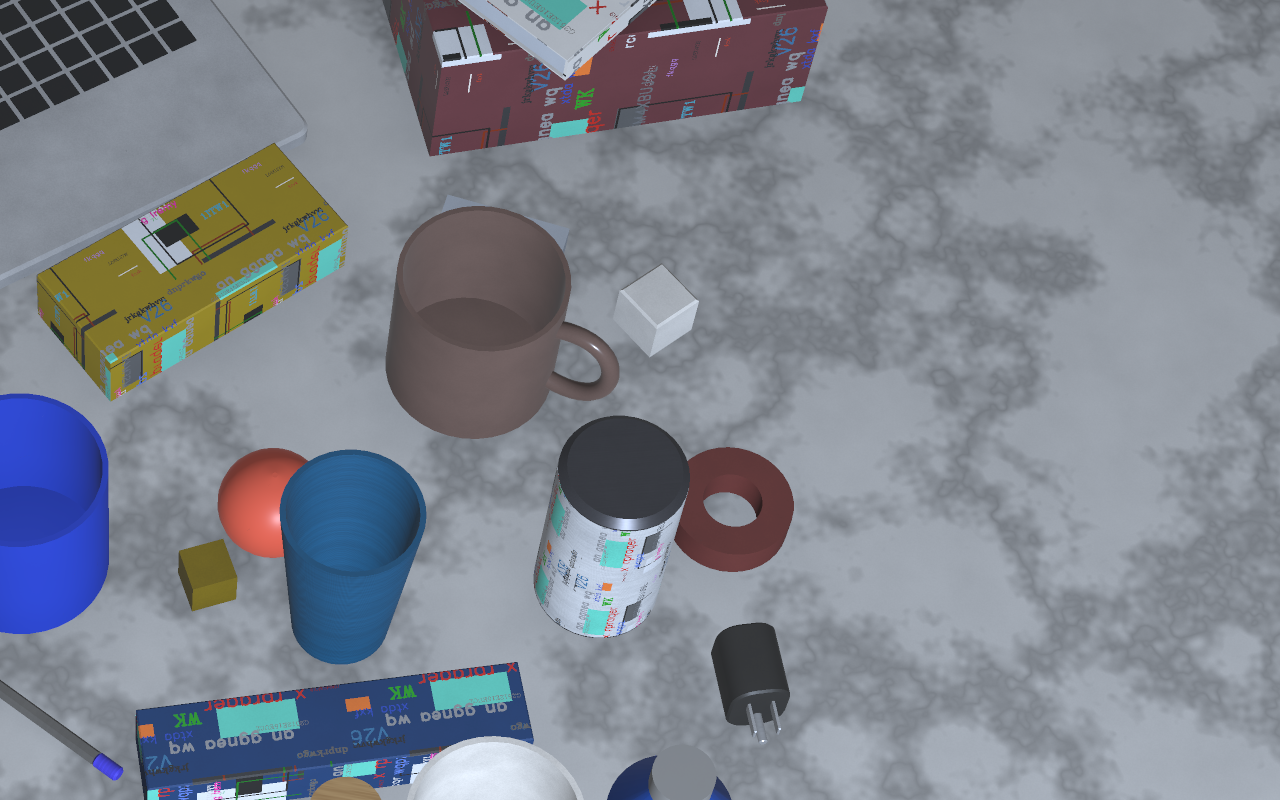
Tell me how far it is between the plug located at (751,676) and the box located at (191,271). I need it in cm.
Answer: 37 cm
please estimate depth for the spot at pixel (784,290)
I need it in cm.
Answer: 183 cm
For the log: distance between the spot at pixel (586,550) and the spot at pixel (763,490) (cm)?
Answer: 15 cm
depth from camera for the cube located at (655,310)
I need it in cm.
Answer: 177 cm
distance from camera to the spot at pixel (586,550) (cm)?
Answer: 162 cm
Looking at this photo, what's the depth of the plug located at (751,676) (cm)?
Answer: 165 cm
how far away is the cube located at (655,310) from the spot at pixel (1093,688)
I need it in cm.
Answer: 31 cm
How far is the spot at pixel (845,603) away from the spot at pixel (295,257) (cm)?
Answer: 35 cm
